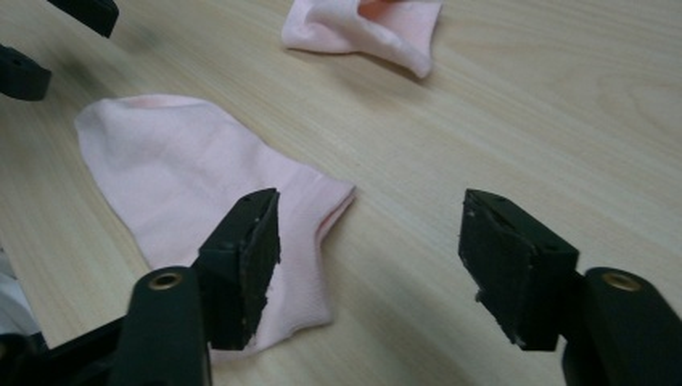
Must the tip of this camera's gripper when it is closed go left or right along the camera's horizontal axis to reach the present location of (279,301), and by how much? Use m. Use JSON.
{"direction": "left", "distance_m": 0.034}

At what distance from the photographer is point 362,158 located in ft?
0.555

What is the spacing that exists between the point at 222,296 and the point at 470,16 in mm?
211

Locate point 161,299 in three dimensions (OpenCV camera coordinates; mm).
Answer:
(-32, 19, 62)

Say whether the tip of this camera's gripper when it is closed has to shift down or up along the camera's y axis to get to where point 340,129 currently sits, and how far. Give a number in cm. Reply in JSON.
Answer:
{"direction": "up", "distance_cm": 4.1}

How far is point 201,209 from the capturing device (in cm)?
16.5

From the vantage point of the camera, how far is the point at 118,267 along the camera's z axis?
0.163m

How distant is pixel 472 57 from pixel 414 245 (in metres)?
0.114

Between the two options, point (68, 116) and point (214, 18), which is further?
point (214, 18)

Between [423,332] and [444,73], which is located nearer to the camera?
[423,332]

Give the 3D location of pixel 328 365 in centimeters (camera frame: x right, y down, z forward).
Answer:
(-0.4, 6.3, 12.8)

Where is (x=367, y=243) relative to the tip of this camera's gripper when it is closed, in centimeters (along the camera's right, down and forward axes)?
(0.3, 1.3, 3.6)

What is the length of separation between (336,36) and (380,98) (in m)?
0.046

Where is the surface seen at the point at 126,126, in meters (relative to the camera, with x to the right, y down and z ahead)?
(-0.110, -0.035, 0.179)

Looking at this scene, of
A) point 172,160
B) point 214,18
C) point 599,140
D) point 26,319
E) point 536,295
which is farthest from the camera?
point 214,18

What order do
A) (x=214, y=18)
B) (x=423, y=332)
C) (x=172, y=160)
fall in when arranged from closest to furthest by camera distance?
(x=423, y=332)
(x=172, y=160)
(x=214, y=18)

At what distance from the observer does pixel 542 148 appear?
6.15 inches

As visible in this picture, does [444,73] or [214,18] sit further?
[214,18]

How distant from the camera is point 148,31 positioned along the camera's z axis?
0.837 feet

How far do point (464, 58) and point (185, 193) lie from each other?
0.163 meters

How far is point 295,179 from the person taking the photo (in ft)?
0.539

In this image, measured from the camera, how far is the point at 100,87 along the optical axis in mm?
233

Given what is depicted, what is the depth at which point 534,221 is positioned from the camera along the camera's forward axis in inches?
3.10

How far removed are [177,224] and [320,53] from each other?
12.8cm

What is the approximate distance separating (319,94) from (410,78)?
0.051 meters

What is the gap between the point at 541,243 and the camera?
0.227 feet

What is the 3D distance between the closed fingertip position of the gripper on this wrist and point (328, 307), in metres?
0.045
